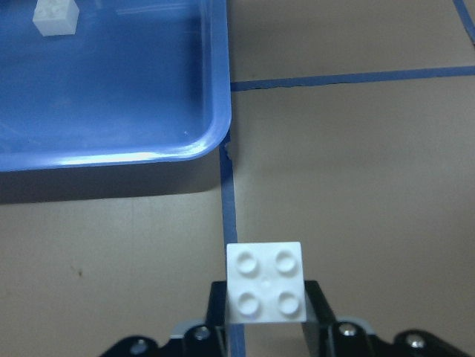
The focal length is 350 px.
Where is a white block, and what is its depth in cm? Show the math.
Position in the image: (266, 289)
Opposite edges: (265, 243), (267, 322)
Size in pixels = √((267 − 265)² + (322 − 243)²) = 79 px
Real size ≈ 3.1 cm
Depth = focal length × real size ÷ size in pixels = 350 × 3.1 ÷ 79 = 13.7 cm
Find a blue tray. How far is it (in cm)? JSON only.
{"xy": [130, 89], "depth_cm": 30.6}
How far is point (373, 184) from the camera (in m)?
0.268
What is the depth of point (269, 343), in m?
0.227
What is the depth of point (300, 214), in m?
0.260
